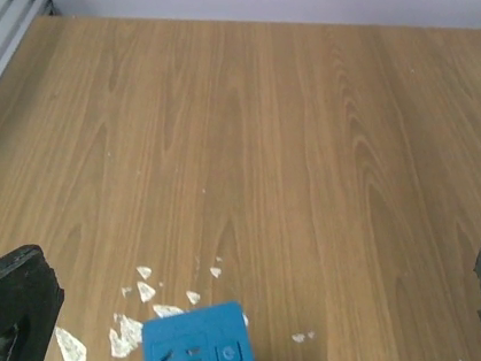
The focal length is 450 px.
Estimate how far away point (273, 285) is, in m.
0.369
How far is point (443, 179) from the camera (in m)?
0.462
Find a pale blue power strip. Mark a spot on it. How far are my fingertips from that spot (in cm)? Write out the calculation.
Where the fingertips would meet: pixel (268, 269), depth ~ 9.6 cm
Pale blue power strip: pixel (199, 348), depth ~ 24.9 cm
Ahead = object depth - fingertip depth = 24.9 - 9.6 = 15.3 cm
Right of the fingertips ~ -3.8 cm
Down from the fingertips ~ 9.8 cm
Total distance = sqrt(ahead**2 + right**2 + down**2) = sqrt(15.3**2 + (-3.8)**2 + 9.8**2) = 18.6 cm
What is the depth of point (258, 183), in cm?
44.2
